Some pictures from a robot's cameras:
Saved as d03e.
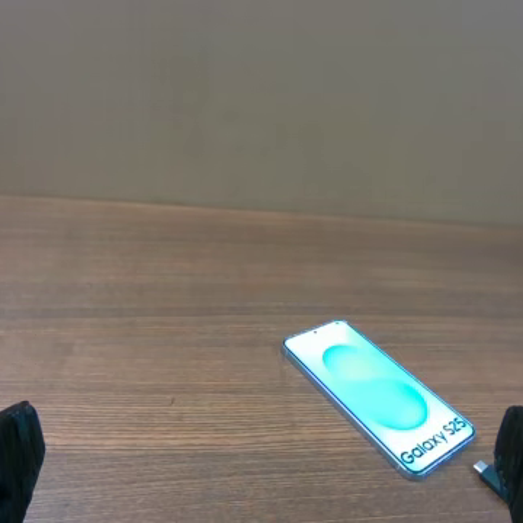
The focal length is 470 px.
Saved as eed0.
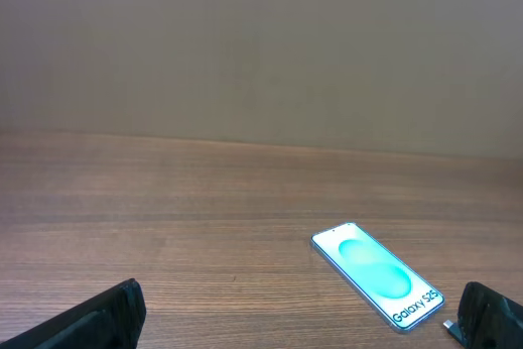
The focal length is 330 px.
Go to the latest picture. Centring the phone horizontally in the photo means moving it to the left.
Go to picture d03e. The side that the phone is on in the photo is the right.
